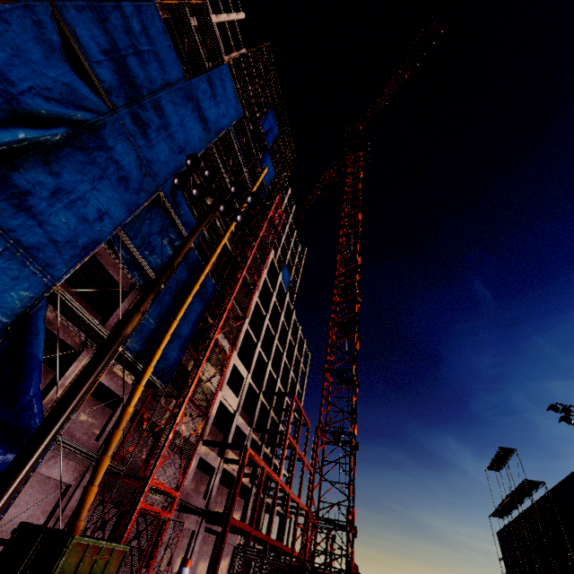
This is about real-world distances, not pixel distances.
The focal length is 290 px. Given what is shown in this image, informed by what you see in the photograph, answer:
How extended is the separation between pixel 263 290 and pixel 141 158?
79.3ft

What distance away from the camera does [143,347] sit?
14711 millimetres

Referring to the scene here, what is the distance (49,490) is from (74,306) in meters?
11.7

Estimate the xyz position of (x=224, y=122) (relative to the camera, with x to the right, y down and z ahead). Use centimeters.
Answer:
(-522, -1378, 2403)

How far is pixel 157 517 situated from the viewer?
483 inches

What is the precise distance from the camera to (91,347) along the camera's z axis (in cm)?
1391

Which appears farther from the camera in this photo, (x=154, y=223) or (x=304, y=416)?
(x=304, y=416)

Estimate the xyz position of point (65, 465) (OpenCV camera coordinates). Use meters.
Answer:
(-9.76, 7.83, 12.62)

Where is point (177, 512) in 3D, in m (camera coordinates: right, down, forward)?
(-7.17, 14.71, 18.72)

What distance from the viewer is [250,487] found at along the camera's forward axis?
2911 cm

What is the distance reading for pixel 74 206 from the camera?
11742 millimetres

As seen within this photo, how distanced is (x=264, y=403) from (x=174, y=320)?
2116cm

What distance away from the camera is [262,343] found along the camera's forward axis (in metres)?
39.3

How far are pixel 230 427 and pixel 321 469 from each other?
9.08m

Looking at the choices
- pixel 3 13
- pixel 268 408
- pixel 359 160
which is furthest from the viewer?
pixel 359 160

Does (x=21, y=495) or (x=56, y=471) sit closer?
(x=56, y=471)

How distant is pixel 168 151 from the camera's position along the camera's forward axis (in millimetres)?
17250

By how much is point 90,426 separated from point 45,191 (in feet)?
47.5

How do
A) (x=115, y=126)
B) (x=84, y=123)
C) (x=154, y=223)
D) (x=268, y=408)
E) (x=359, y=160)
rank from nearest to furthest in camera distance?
(x=84, y=123) < (x=115, y=126) < (x=154, y=223) < (x=268, y=408) < (x=359, y=160)

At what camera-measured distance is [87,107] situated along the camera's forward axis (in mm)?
12359

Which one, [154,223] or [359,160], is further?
[359,160]

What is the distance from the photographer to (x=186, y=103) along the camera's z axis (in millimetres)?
19266

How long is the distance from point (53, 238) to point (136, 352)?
6.26m
